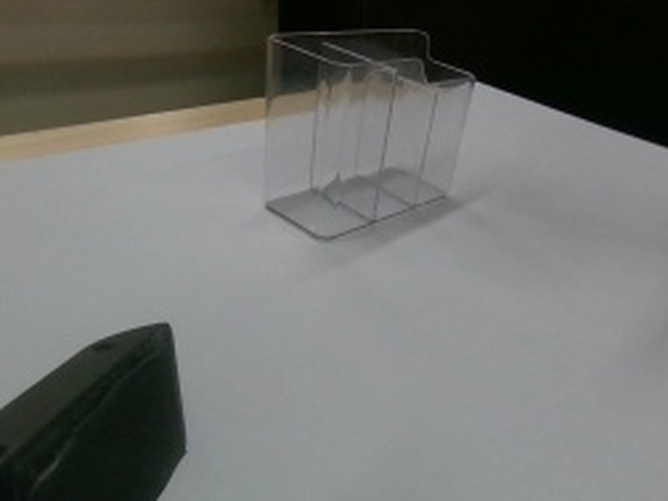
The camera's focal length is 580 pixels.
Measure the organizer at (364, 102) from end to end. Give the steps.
True span ≈ 12.2 cm
Edges: (369, 33), (369, 223)
Span in the image = 223 - 33 = 190 px
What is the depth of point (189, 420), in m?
0.216
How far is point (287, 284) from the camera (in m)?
0.298
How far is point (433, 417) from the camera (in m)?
0.237
